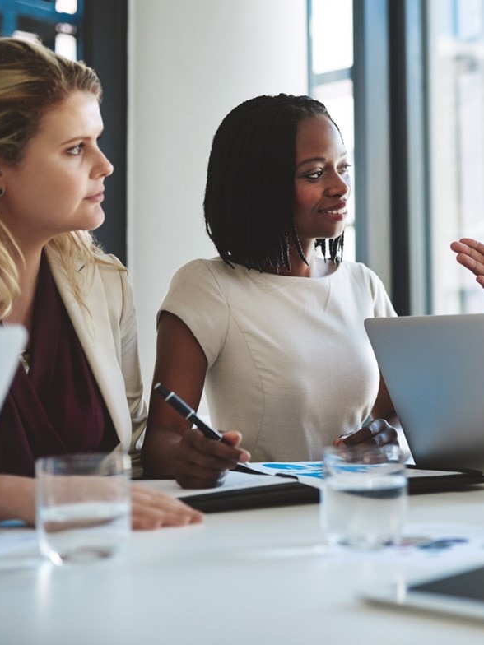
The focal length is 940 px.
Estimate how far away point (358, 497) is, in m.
0.92
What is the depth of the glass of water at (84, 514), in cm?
87.5
